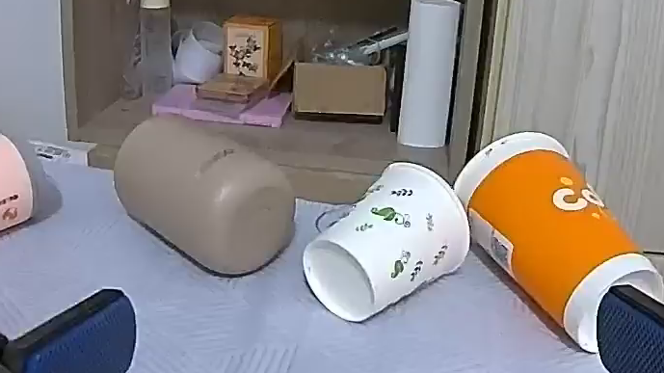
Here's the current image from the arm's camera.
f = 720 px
To line the white leaf-print cup at (387, 240) up vertically with the orange cup at (551, 235) in the picture, must the white leaf-print cup at (387, 240) slide to the left?
no
Between saying the taupe cup at (204, 196) is on the photo's right and saying it is on the photo's left, which is accurate, the first or the second?
the second
Which direction of camera yaw, right or left, would bring the orange cup at (551, 235) closer to the middle of the image?
right
Consider two statements: the white leaf-print cup at (387, 240) is to the right of the taupe cup at (204, 196), and the white leaf-print cup at (387, 240) is to the left of the taupe cup at (204, 196). Which statement fails, the second claim or the first claim?
the second claim
